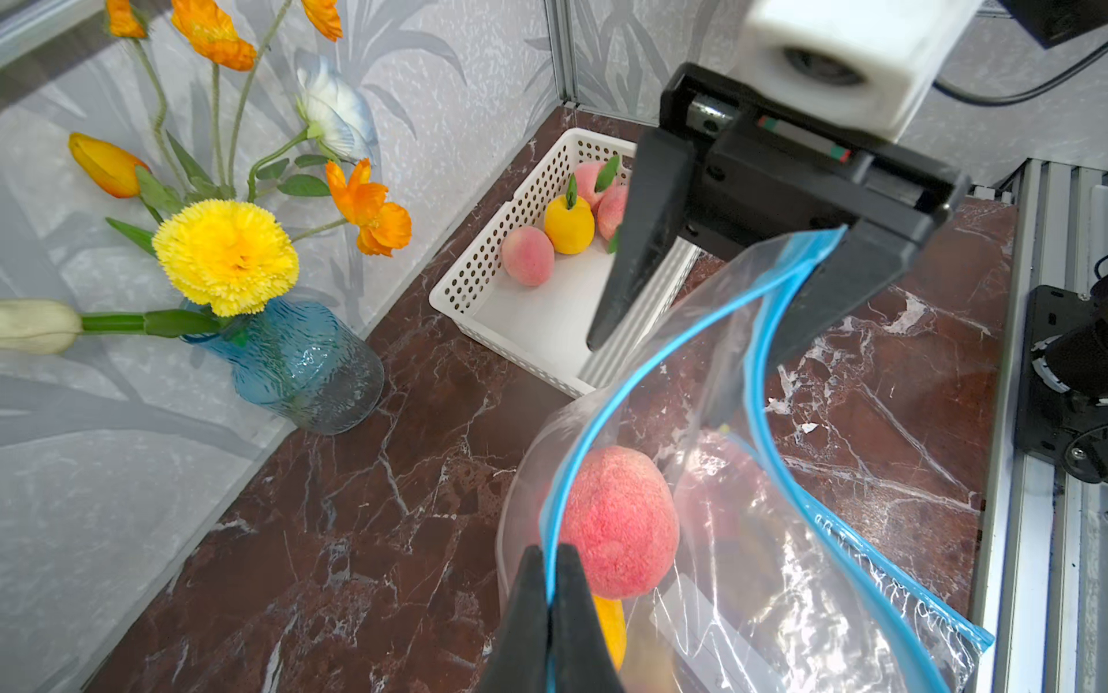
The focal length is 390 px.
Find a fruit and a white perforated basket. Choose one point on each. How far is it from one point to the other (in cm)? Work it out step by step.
Fruit: pixel (528, 249), depth ~ 51.4 cm
White perforated basket: pixel (528, 323), depth ~ 53.3 cm
Gap across the image ~ 9.1 cm
Depth gap = 53.3 - 51.4 = 1.9 cm
Straight-line distance = sqrt(gap across the image**2 + depth gap**2) = sqrt(9.1**2 + 1.9**2) = 9.3 cm
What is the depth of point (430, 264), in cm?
62.2
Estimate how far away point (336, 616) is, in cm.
40.4
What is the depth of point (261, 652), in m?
0.399
